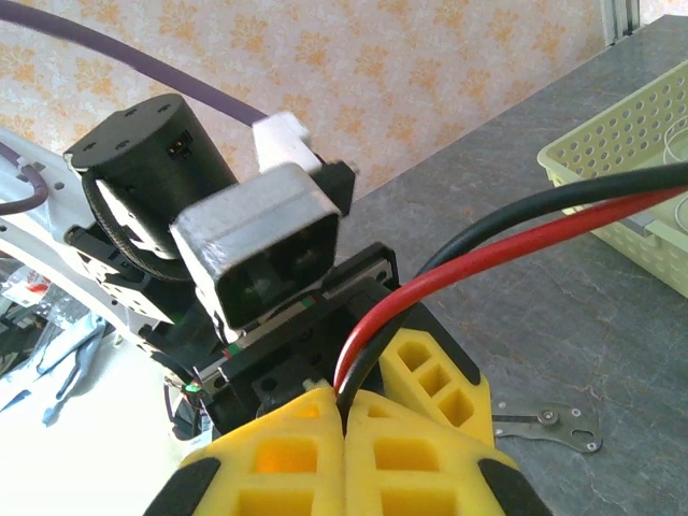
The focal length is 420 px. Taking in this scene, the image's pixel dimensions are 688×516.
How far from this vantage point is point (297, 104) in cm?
66.6

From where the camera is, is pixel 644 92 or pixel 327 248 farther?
pixel 644 92

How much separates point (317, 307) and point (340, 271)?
23mm

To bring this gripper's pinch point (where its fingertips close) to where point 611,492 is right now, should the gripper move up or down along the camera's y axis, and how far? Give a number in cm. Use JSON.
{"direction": "down", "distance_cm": 12.3}

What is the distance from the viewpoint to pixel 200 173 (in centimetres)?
18.8

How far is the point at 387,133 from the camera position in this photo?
2.382ft

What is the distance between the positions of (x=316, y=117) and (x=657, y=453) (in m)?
0.597

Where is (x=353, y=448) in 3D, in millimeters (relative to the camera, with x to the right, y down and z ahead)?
(1, 31, 67)

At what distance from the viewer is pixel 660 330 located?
33.1 centimetres

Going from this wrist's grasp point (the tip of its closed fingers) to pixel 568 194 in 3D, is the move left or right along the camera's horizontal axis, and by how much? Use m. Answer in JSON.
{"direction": "right", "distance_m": 0.038}

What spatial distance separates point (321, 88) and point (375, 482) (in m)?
0.671

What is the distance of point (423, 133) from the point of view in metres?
0.741

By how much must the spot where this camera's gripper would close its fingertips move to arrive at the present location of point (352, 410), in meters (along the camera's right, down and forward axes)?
(0.000, -0.005, -0.013)

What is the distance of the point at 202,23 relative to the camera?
0.576 meters

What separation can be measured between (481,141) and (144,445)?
63.1cm

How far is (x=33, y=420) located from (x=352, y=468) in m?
0.883

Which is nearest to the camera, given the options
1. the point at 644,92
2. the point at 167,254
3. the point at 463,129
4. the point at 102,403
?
the point at 167,254

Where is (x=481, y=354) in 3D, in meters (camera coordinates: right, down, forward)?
(0.124, 0.093, 0.393)

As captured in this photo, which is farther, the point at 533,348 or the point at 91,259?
the point at 533,348

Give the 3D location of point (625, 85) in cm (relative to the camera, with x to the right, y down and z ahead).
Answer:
(37.6, -23.0, 56.5)

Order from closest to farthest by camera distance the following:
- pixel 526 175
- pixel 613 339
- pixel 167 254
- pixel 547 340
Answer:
pixel 167 254, pixel 613 339, pixel 547 340, pixel 526 175

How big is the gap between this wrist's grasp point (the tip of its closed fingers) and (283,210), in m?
0.057

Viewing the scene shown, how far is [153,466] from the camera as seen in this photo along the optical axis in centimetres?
50.1

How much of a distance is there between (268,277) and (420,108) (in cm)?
65.4

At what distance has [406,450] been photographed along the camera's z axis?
7.2cm

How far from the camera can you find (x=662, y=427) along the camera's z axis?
28.8 cm
